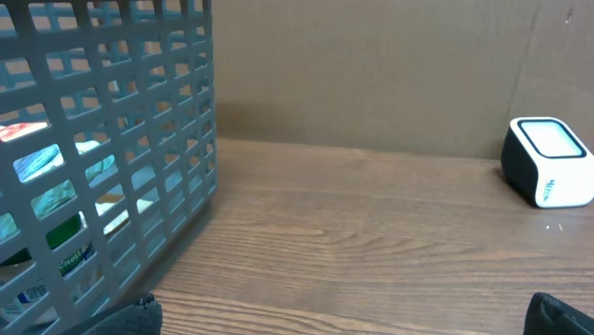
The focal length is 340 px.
Input: How far must you still advance to be level with the white scanner? A rough figure will do. Spell it out.
Output: Thirty-four centimetres
Input: Measure the sideways offset of the white scanner from the jaws. A rough figure will do. Spell it out.
Output: Right: twenty-seven centimetres
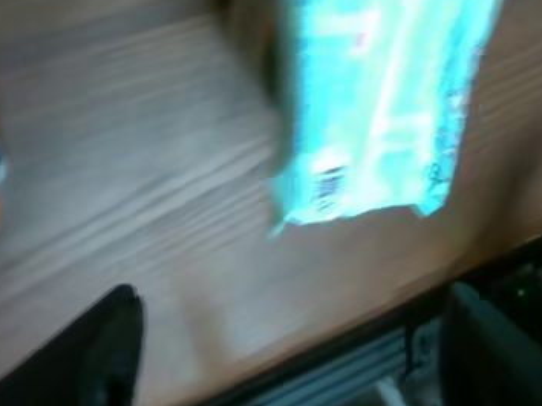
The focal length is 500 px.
Input: How far must you still advance to be level with the teal packet? A rough figure will do. Spell it out.
Output: Eight centimetres
Input: Measure the sideways offset of the teal packet from the jaws. A rough figure will do. Spell it out.
Output: Right: four centimetres
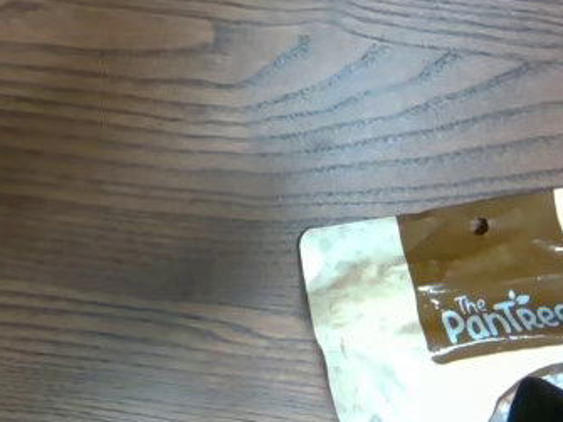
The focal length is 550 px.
Input: How far must you still advance to be level with the tan Pantree snack pouch at (493, 332)? A rough figure will do. Spell it out.
Output: Thirteen centimetres
Input: Measure the sideways offset of the tan Pantree snack pouch at (493, 332) from the jaws. A rough figure will do. Spell it out.
Output: Right: thirteen centimetres
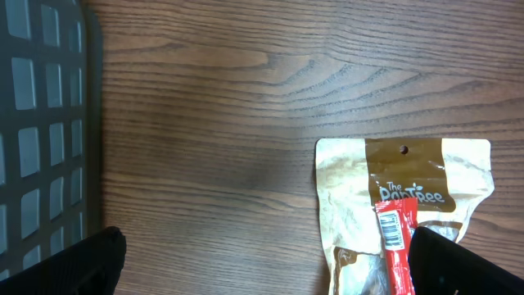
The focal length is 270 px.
Input: How far must you still advance to be level with the barcode label at (395, 232)? A rough figure will do. Spell it out.
Output: Ten centimetres
Input: Measure the sideways offset of the barcode label at (395, 232) from the jaws. A rough figure will do. Spell it out.
Output: Right: eleven centimetres
